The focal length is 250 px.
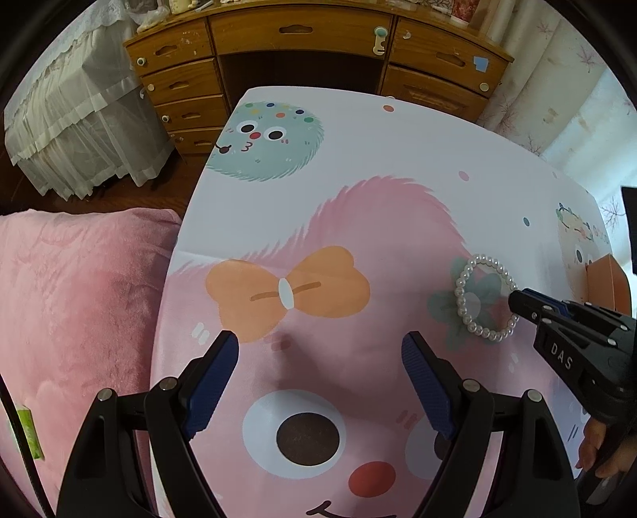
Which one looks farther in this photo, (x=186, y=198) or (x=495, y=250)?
(x=186, y=198)

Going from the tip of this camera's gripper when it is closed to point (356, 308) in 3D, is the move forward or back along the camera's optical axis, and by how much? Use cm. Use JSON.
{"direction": "forward", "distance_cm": 3.0}

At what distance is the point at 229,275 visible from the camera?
0.543 feet

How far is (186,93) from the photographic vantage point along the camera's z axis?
1.972ft

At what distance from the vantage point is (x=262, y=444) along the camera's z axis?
131 mm

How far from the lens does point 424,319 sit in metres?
0.159

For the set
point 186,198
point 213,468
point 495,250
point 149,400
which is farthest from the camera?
point 186,198

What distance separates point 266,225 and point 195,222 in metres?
0.060

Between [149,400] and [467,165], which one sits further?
[467,165]

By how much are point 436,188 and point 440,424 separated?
193 millimetres

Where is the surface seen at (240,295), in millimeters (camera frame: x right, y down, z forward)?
(-53, 17, 162)

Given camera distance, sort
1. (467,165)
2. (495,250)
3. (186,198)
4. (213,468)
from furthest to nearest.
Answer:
(186,198) → (467,165) → (495,250) → (213,468)

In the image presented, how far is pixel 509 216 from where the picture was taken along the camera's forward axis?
19.0 centimetres

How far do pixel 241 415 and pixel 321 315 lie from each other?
0.088 metres

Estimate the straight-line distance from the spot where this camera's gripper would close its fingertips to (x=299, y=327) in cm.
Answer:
2.8

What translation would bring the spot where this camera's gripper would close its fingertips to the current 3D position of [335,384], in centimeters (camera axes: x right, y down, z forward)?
(1.2, 3.8, 1.5)

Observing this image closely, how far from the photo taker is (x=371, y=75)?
1.802 feet

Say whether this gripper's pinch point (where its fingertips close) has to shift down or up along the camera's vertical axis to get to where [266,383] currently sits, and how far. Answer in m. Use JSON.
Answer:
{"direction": "down", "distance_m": 0.038}

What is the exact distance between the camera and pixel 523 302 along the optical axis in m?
0.136

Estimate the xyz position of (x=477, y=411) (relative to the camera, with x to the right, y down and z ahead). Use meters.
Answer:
(0.051, 0.044, 0.056)

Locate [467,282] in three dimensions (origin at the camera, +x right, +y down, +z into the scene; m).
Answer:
(0.119, 0.009, 0.168)

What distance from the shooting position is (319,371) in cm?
14.8

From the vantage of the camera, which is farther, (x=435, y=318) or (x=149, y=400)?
(x=435, y=318)

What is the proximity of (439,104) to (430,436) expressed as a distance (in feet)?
2.658

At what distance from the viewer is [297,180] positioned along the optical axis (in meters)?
0.191

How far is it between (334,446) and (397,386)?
0.194 feet

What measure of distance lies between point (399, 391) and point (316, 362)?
60 mm
